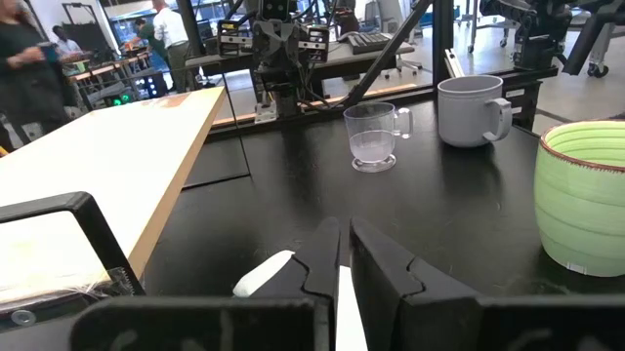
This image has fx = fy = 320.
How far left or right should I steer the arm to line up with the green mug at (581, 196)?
right by 6.8 in
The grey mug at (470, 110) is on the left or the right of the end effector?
right
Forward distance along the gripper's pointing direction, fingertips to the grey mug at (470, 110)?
13.6 in
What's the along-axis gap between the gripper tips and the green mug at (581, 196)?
4.0 in
